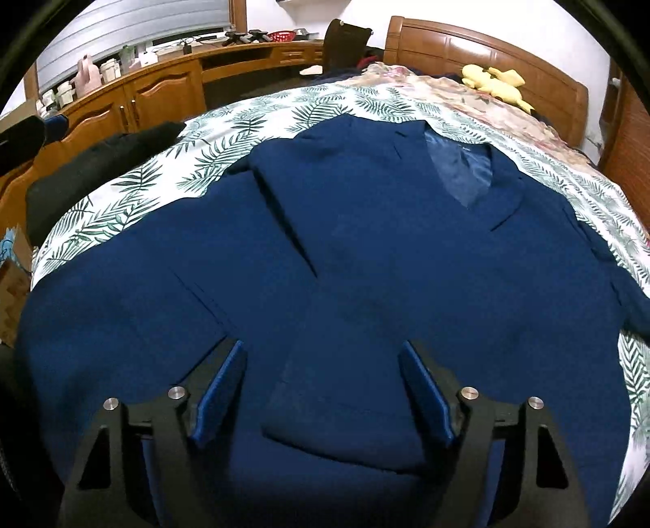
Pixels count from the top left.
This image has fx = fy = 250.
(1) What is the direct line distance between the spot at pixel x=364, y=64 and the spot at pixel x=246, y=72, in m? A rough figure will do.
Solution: It's about 0.66 meters.
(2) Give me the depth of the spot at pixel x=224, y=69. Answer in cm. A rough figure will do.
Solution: The camera is 88 centimeters from the spot at pixel x=224, y=69.
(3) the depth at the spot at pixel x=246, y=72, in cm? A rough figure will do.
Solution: About 99 centimeters.
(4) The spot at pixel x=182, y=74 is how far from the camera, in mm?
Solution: 724 millimeters, roughly.
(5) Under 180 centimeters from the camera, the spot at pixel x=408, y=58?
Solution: yes
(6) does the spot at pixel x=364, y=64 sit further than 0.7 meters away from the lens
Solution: yes
